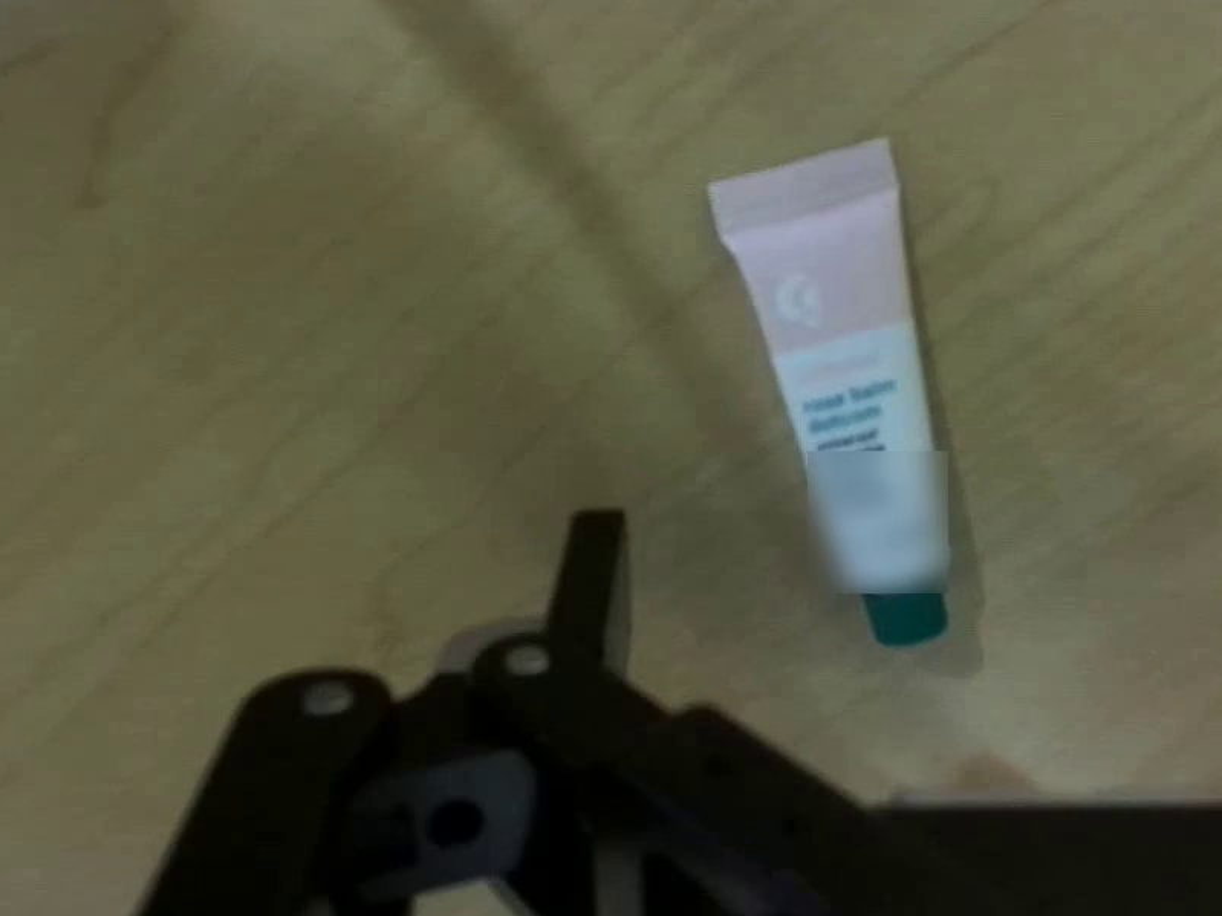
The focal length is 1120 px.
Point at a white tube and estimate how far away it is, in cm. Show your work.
Pixel: (829, 305)
Edge pixels: (796, 160), (923, 644)
Size in the image = √((923 − 796)² + (644 − 160)²) = 500 px
True size ≈ 7.0 cm
Depth = focal length × true size ÷ size in the image = 1120 × 7.0 ÷ 500 = 15.7 cm
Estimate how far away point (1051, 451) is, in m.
0.167
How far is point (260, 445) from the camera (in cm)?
15.7
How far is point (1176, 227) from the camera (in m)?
0.156
